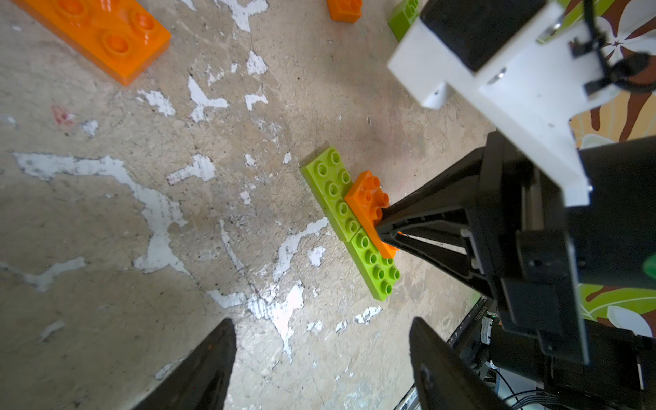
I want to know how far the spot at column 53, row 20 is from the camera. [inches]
It's about 3.4 in away.
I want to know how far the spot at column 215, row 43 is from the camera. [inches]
It's about 5.3 in away.
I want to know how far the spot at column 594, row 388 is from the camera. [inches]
It's about 9.5 in away.
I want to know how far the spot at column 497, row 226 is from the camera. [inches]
It's about 4.1 in away.
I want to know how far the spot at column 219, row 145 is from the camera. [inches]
It's about 5.2 in away.
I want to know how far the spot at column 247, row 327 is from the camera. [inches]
It's about 5.3 in away.
